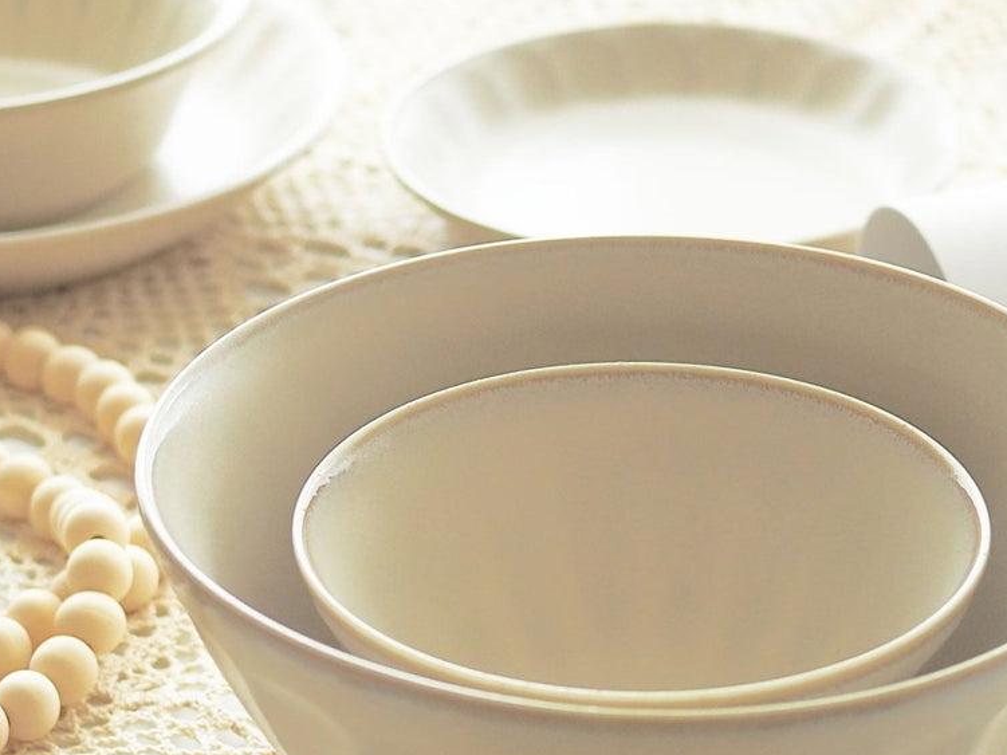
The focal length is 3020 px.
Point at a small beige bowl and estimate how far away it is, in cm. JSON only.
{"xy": [642, 538], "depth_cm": 58.2}
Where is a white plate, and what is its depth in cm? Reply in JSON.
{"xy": [83, 246], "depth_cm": 75.1}
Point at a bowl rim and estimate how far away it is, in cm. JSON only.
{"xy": [652, 716], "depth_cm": 45.2}
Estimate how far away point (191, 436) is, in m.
0.537
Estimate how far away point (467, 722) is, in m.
0.458
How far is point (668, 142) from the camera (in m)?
0.825
